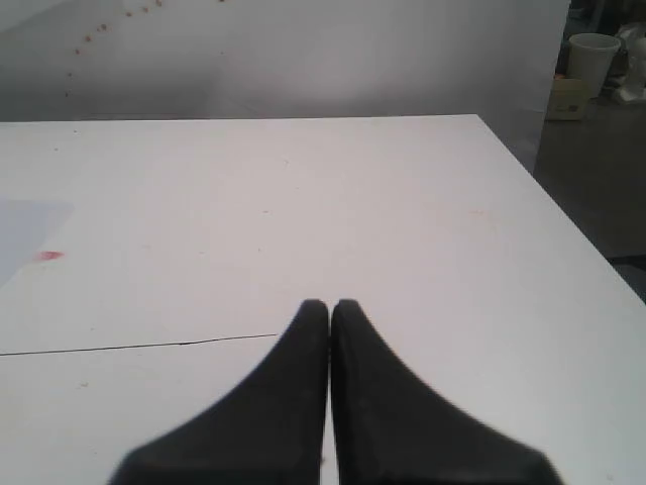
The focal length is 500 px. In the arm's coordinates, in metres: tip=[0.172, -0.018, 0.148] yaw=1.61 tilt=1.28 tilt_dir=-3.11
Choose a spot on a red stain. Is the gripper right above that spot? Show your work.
Red stain: pixel (47, 255)
Spot straight below the gripper: below the picture
Gap right in the picture: about -0.224 m
Gap up in the picture: about 0.245 m
Picture right, in the arm's axes = (cos(yaw), sin(yaw)) = (cos(1.61), sin(1.61)) = (-0.039, 0.999)
Picture up, in the arm's axes = (-sin(yaw), cos(yaw)) = (-0.999, -0.039)
Move = gap right * picture right + gap up * picture up = -0.224 * (-0.039, 0.999) + 0.245 * (-0.999, -0.039) = (-0.236, -0.233) m
New position = tip + move = (0.172, -0.018) + (-0.236, -0.233) = (-0.064, -0.251) m
Length of the move = sqrt((-0.236)^2 + (-0.233)^2) = 0.332 m
Lined up (within 0.02 m)? 0.332 >= 0.02, so no
